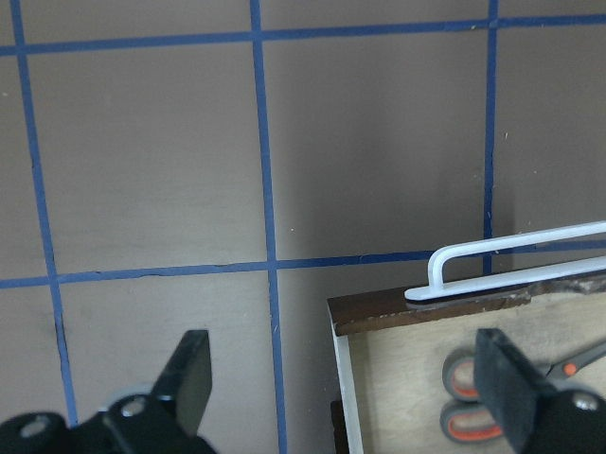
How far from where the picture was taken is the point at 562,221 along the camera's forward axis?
490 mm

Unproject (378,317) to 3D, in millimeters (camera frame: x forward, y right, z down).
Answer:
(309, 47, 64)

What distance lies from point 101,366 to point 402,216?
0.38 metres

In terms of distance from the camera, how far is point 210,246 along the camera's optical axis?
1.579 feet

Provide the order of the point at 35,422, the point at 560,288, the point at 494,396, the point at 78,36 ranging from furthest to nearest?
the point at 78,36 → the point at 560,288 → the point at 494,396 → the point at 35,422

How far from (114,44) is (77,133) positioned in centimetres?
9.9

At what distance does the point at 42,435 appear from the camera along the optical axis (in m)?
0.09

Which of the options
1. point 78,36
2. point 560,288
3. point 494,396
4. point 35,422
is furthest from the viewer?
point 78,36

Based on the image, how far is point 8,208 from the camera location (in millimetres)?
469

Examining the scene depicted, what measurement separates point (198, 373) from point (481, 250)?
264 mm

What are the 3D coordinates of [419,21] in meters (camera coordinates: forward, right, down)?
(0.453, 0.112, -0.210)

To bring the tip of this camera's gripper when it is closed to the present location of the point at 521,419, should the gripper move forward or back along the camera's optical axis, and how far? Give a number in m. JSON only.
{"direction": "back", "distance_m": 0.052}

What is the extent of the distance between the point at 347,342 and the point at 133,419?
249mm

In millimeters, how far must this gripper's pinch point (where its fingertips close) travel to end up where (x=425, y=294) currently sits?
188

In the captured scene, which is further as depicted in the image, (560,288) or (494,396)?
(560,288)

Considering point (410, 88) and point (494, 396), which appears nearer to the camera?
point (494, 396)

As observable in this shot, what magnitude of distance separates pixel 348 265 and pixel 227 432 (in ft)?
0.80

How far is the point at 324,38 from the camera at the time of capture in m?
0.45

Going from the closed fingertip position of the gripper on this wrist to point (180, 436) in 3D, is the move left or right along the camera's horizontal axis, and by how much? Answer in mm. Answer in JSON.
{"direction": "left", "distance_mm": 35}

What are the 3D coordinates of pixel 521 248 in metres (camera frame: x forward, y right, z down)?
(0.494, 0.235, 0.025)

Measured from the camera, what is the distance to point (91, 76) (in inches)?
17.76

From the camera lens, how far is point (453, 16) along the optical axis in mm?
453

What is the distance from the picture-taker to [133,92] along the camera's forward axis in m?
0.46

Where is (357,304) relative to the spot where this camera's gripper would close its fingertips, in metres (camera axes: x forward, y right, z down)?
(0.200, 0.027, 0.025)

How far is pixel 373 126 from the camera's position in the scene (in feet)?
1.53

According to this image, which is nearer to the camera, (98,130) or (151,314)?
(98,130)

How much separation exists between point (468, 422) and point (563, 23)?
40.9cm
